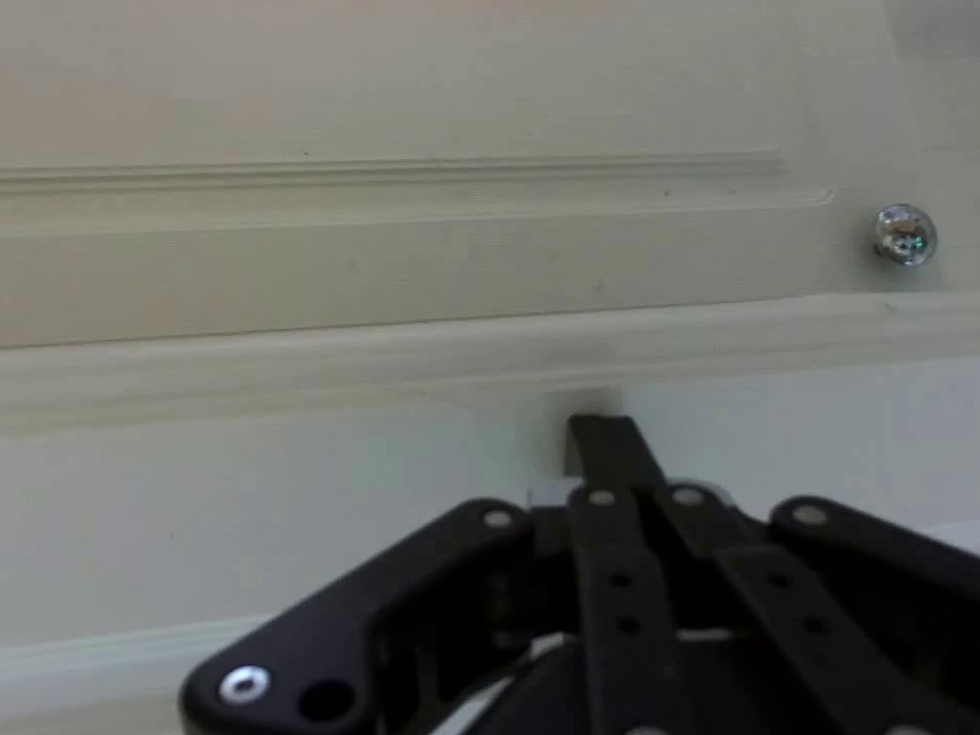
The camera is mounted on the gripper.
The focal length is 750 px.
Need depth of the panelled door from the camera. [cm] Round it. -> 31
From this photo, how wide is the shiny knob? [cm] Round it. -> 3
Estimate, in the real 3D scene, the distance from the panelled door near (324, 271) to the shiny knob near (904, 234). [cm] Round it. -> 27
